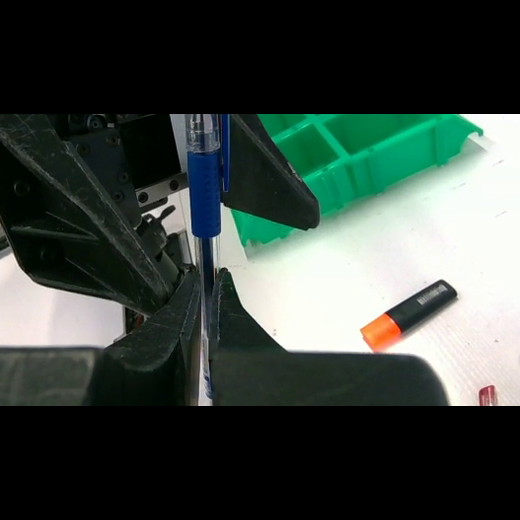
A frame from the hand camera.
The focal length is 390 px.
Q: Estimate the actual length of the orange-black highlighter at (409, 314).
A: Approximately 10.7 cm
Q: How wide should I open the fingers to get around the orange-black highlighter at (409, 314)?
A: Approximately 2.7 cm
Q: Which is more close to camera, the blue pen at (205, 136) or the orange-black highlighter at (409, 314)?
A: The blue pen
